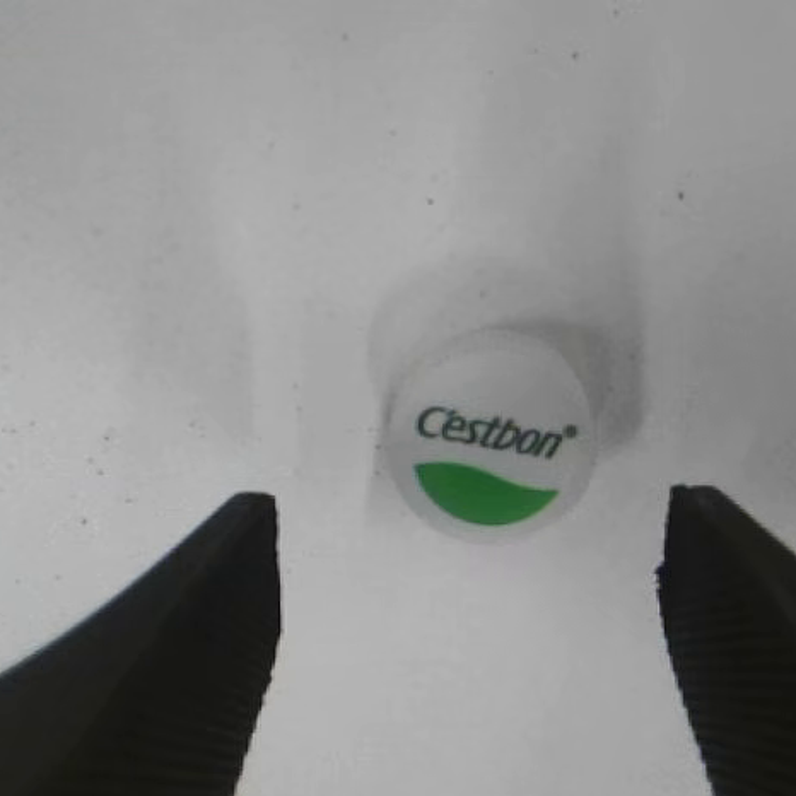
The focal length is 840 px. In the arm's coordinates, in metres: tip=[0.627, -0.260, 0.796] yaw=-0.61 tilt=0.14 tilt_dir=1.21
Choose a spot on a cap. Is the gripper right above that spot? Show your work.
Cap: at (482, 431)
Where the gripper would land: (476, 554)
Gap right in the picture: about 0.001 m
Gap up in the picture: about 0.020 m
Picture right, in the arm's axes = (cos(yaw), sin(yaw)) = (cos(-0.61), sin(-0.61)) = (0.820, -0.573)
Picture up, in the arm's axes = (-sin(yaw), cos(yaw)) = (0.573, 0.820)
Move = gap right * picture right + gap up * picture up = 0.001 * (0.820, -0.573) + 0.020 * (0.573, 0.820) = (0.012, 0.016) m
Target = tip + move = (0.627, -0.260) + (0.012, 0.016) = (0.639, -0.244) m
Distance to move = sqrt(0.012^2 + 0.016^2) = 0.02000 m
Lined up (within 0.02 m)? 0.02000 >= 0.02, so no
